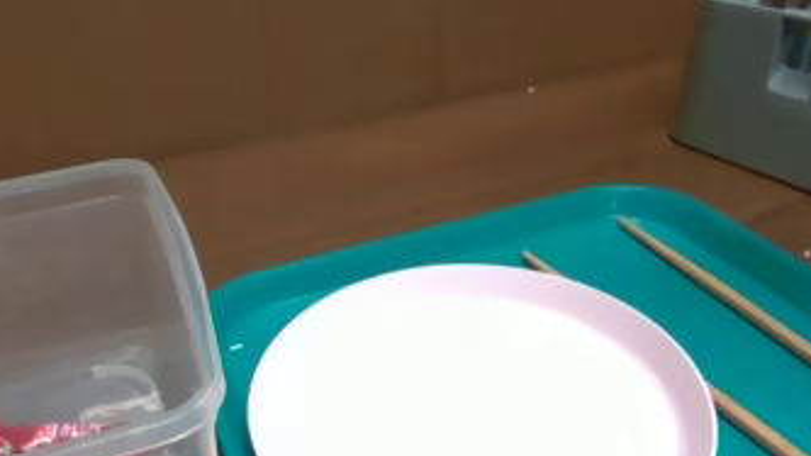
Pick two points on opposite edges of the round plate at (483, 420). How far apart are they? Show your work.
Actual size ≈ 18.2 cm
Opposite edges: (249, 427), (717, 427)
Size in pixels = 717 - 249 = 468 px
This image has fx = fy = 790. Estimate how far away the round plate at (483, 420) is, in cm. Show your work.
Distance = focal length × actual size / size in pixels = 790 × 18.2 / 468 = 30.7 cm
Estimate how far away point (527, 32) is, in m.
0.66
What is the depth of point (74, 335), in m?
0.39
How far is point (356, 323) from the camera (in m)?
0.39
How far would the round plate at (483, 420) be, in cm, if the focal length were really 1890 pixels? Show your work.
Distance = focal length × actual size / size in pixels = 1890 × 18.2 / 468 = 73.5 cm
